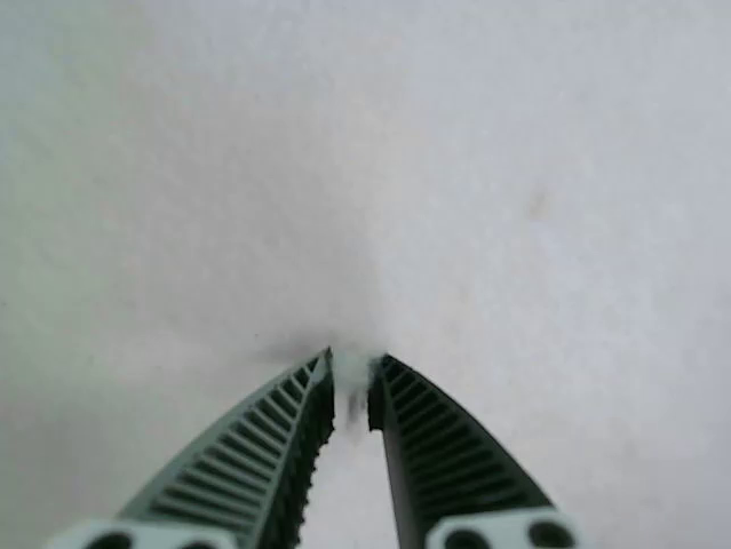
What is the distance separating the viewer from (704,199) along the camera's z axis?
130 mm

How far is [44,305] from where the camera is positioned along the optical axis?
13.0 cm

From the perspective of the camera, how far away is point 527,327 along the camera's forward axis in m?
0.135

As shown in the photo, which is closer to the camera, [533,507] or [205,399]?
[533,507]

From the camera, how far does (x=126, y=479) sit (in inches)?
5.46

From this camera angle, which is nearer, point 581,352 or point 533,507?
point 533,507

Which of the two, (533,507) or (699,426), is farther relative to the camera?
(699,426)

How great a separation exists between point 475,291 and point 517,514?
2.54 inches

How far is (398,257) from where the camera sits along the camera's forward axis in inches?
5.14

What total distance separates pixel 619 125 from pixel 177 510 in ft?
0.410

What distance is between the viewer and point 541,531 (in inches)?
2.94

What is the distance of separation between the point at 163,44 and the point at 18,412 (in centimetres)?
10.1

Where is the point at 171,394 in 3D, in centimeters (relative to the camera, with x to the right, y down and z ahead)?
(-5.1, 3.1, 13.5)

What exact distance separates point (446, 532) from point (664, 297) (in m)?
0.095

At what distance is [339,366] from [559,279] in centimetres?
6.1

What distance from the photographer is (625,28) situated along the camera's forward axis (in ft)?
0.401

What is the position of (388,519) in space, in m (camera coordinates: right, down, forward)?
(0.006, 0.068, 0.143)

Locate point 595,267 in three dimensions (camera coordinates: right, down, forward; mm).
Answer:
(59, -2, 132)

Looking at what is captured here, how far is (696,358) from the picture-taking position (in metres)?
0.138

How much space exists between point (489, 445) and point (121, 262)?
0.096 metres

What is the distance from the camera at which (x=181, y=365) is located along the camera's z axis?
0.134 m
